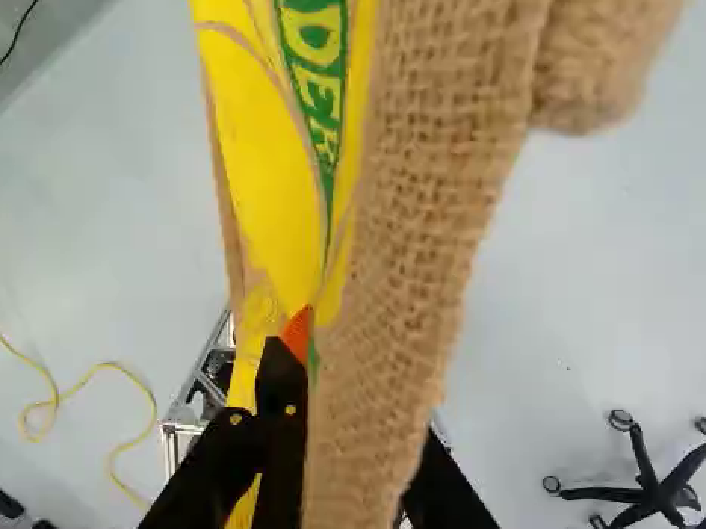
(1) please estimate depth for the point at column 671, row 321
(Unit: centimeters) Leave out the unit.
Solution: 133.3
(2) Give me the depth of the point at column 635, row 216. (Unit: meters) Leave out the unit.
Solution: 1.186
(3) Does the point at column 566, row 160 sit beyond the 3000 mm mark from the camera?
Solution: no
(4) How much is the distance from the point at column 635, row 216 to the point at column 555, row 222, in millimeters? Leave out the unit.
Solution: 245
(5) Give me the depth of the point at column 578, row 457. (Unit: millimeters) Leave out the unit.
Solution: 1542
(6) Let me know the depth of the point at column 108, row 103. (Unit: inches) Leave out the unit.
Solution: 36.7
